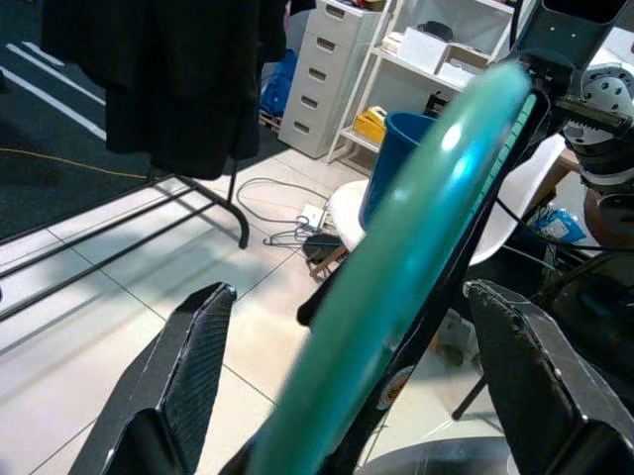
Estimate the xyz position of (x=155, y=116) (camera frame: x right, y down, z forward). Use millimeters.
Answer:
(-352, -255, 853)

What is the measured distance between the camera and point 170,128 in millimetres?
877

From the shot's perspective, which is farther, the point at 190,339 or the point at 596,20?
the point at 596,20

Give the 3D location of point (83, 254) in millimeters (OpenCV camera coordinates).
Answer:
(-672, 55, 1134)

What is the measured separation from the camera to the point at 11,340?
35.55 inches

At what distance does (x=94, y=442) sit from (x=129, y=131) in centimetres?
92.7

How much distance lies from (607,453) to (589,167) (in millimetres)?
360

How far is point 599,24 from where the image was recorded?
219 mm

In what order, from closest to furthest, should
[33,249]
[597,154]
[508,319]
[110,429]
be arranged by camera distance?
[110,429] → [508,319] → [597,154] → [33,249]

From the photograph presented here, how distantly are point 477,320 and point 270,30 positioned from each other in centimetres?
89.1

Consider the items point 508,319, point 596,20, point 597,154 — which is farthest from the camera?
point 597,154

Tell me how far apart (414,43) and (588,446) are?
1.656m

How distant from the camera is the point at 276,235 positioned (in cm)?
147.0

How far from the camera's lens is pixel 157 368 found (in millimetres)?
75

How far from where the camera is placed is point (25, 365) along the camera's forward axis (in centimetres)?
87.4

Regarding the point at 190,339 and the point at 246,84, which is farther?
the point at 246,84

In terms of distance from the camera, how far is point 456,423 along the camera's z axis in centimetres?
108.7

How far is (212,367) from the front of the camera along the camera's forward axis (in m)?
0.092

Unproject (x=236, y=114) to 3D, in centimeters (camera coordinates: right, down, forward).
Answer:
(-19.1, -27.6, 91.2)

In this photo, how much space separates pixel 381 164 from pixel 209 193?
0.583 meters

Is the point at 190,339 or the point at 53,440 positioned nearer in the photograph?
the point at 190,339

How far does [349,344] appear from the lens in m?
0.082

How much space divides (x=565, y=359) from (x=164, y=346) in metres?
0.077
